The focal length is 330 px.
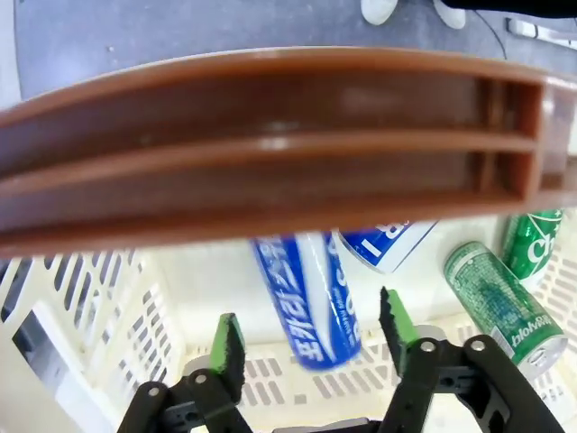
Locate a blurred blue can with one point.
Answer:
(306, 299)

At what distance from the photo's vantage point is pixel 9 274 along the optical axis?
88mm

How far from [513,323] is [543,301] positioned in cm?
12.6

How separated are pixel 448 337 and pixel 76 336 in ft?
1.045

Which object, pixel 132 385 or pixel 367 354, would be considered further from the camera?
pixel 367 354

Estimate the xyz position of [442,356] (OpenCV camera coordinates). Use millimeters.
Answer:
(49, 43, 91)

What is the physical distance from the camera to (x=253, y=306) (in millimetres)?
281

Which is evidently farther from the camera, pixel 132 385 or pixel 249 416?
pixel 249 416

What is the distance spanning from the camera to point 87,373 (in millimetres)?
131

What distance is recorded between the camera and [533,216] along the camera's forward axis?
216 mm

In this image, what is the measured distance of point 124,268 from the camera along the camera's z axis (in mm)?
197

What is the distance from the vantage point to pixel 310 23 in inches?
35.63

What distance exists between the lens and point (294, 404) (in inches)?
9.58

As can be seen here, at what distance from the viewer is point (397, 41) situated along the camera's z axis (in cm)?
93.3

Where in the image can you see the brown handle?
[270,135]

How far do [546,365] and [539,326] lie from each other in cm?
3.9

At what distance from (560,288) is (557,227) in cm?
6.6

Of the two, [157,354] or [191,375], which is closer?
[191,375]

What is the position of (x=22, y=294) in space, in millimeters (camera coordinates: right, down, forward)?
(-104, 28, 94)
